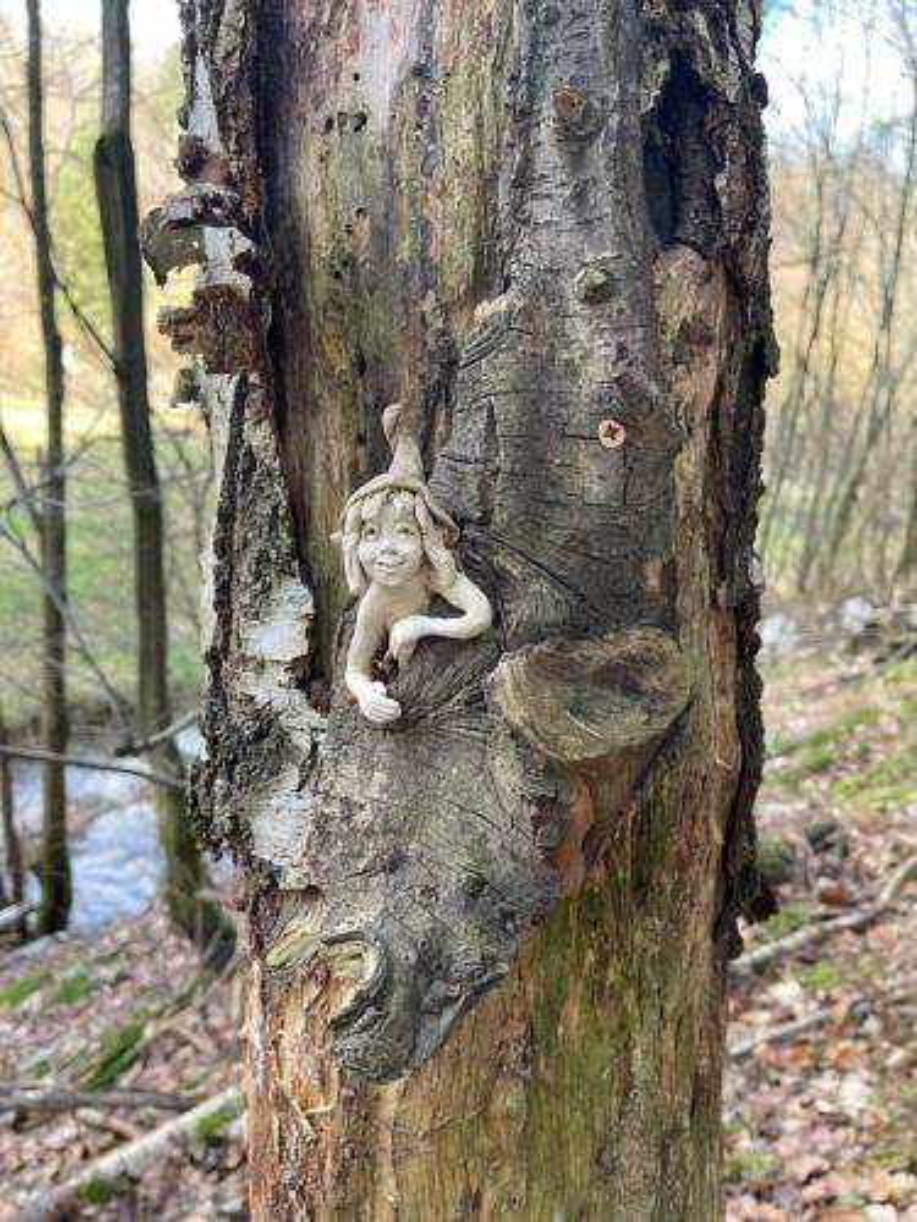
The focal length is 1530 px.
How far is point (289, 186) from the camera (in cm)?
119.8
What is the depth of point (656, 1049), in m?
1.23
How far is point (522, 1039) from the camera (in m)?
1.18
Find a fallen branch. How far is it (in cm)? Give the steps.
Location: (778, 1032)
Endpoints: (729, 1054), (835, 1010)
Apparent size = √((835 - 729)² + (1054 - 1010)²) = 115 px
Actual size ≈ 16.0 cm
Depth = focal length × actual size / apparent size = 1530 × 16.0 / 115 = 212.9 cm
